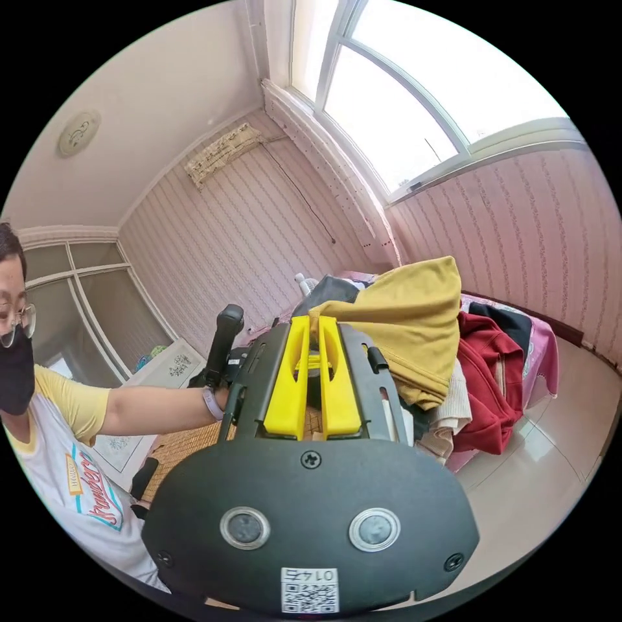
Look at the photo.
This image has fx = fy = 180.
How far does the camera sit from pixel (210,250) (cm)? Around 191.0cm
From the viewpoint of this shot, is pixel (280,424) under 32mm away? No
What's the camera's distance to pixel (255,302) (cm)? Around 213.2cm
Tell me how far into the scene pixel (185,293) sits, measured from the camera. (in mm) Around 2014mm
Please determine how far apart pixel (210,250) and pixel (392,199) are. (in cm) Around 208.3cm
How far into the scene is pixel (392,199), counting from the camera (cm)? Around 142.7cm
